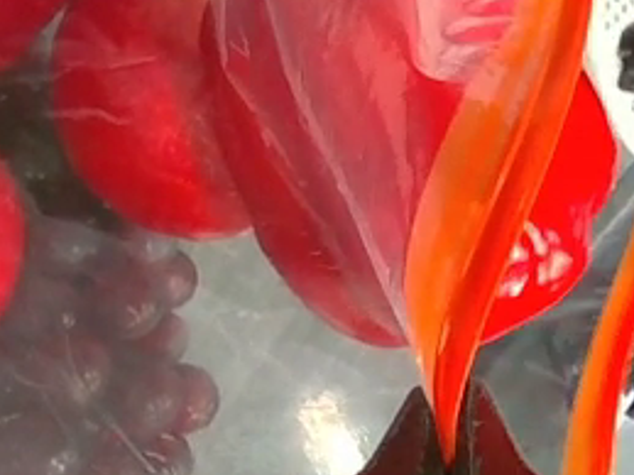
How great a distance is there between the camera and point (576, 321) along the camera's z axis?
1.830 ft

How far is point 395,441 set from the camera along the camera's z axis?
116 millimetres

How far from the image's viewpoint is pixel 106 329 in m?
0.323

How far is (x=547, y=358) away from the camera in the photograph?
0.543 m

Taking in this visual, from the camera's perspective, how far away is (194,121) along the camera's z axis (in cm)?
24.6

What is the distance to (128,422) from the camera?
0.338m
